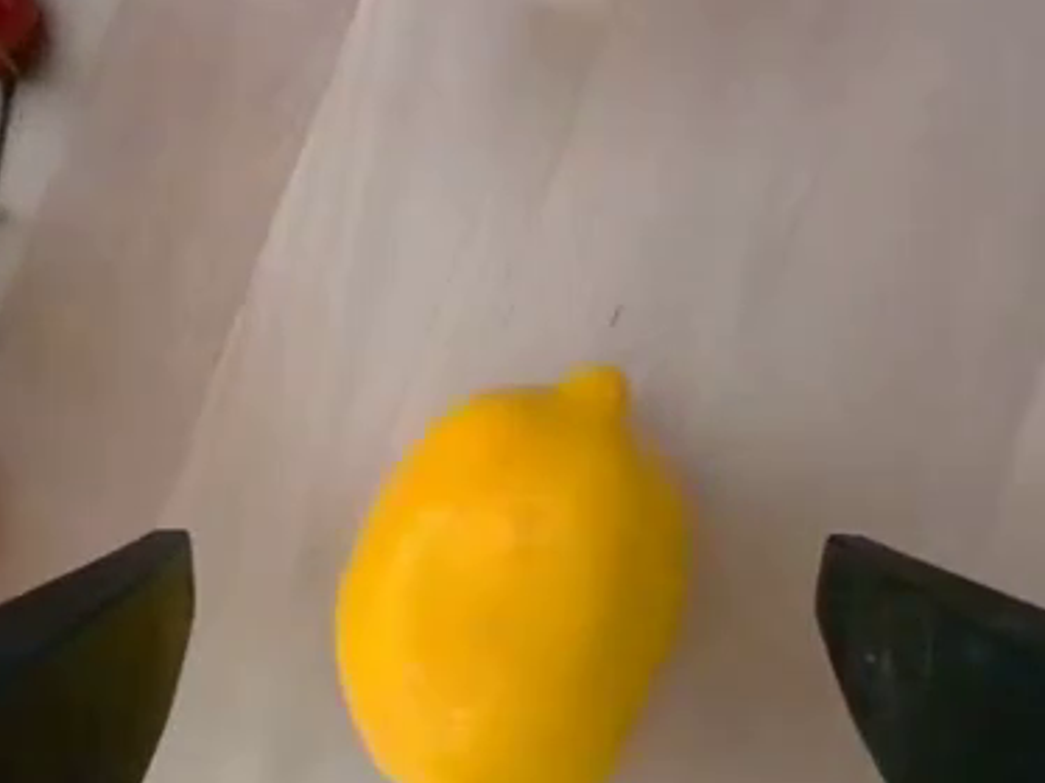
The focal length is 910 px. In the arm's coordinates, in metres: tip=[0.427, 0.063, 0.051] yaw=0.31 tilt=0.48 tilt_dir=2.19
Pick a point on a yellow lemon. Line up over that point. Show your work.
Yellow lemon: pixel (515, 599)
Going straight down, the gripper lands at: (523, 566)
Gap right in the picture ≈ -0.001 m
Gap up in the picture ≈ -0.004 m
Picture right, in the arm's axes = (cos(yaw), sin(yaw)) = (cos(0.31), sin(0.31)) = (0.952, 0.305)
Picture up, in the arm's axes = (-sin(yaw), cos(yaw)) = (-0.305, 0.952)
Move = gap right × picture right + gap up × picture up = -0.001 × (0.952, 0.305) + (-0.004) × (-0.305, 0.952) = (0.000, -0.004) m
Target = tip + move = (0.427, 0.063) + (0.000, -0.004) = (0.427, 0.059) m
Length of the move = √(0.000² + (-0.004)²) = 0.004 m
Lined up already (within 0.02 m)? 0.004 < 0.02, so yes
